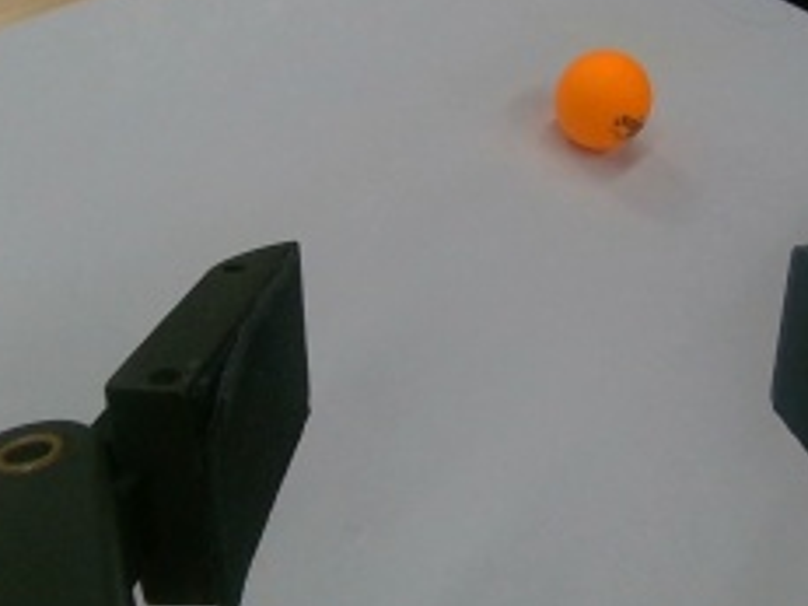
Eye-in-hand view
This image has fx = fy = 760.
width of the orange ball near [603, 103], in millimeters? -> Around 38 millimeters.
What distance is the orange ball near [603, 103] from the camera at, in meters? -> Around 0.303 meters.
